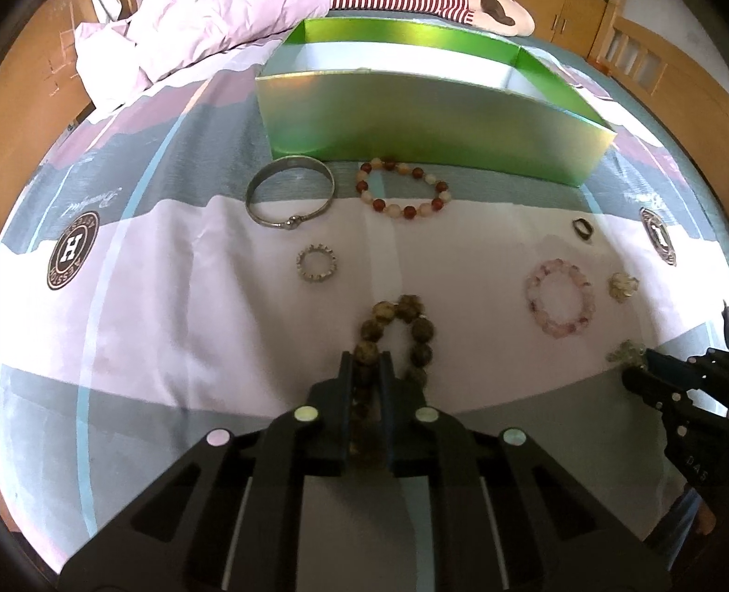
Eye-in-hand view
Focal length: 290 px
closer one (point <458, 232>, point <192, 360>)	point <192, 360>
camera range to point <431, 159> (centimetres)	18.8
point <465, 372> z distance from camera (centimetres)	13.2
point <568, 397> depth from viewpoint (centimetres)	12.5
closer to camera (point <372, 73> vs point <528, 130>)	point <372, 73>
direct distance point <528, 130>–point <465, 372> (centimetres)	17.2
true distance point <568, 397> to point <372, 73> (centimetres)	21.6
